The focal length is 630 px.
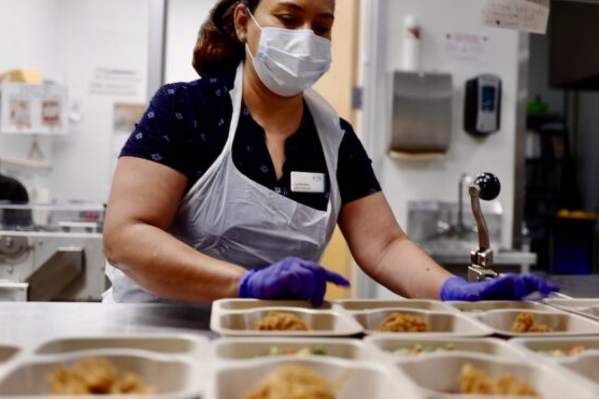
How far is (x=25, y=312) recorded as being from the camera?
143 cm

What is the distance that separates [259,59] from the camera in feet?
5.89

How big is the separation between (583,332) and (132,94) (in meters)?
5.20

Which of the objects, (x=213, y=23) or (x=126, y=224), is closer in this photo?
(x=126, y=224)

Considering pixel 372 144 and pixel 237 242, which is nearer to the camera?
pixel 237 242

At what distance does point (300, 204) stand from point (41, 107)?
10.6 feet

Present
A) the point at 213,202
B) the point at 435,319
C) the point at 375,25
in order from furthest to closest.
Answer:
1. the point at 375,25
2. the point at 213,202
3. the point at 435,319

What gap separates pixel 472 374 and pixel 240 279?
638 mm

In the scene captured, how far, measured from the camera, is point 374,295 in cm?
381

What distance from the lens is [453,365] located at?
41.6 inches

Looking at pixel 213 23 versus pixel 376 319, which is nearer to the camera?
pixel 376 319

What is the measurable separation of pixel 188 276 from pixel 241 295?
14cm

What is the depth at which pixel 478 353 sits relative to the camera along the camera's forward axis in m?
1.11

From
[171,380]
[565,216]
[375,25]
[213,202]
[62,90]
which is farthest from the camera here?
[565,216]

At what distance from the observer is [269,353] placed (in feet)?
3.46

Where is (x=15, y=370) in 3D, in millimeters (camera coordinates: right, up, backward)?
(-399, -240, -900)

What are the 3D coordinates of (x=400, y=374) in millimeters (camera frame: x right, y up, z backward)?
(146, -252, -902)

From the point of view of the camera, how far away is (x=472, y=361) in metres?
1.05

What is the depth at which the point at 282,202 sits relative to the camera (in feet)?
5.87

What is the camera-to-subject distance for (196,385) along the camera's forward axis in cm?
86

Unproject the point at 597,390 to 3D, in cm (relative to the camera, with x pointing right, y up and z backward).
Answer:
(41, -26, -86)

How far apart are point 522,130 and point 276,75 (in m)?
2.47

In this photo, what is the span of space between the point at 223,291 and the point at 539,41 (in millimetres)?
7592
